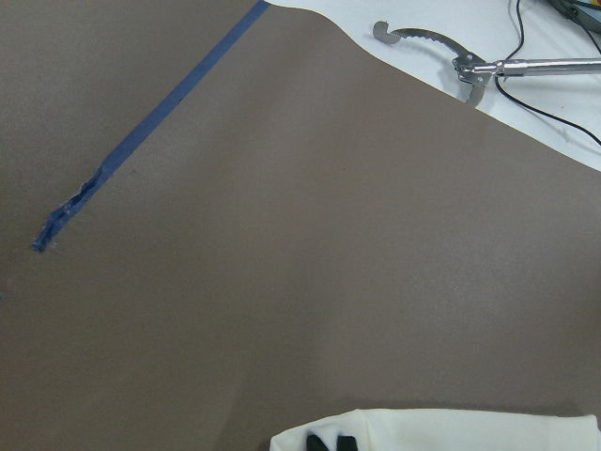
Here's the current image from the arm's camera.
[request] is the spot at <65, 157> further away than 10cm from cam
[reply] Yes.
[request] which one closer to camera, the spot at <274, 145> or the spot at <142, 208>? Tell me briefly.
[reply] The spot at <142, 208> is closer.
[request] What's the camera depth reading for the spot at <226, 19>? I need it in cm. Tell me briefly.
[reply] It's about 33.4cm away.
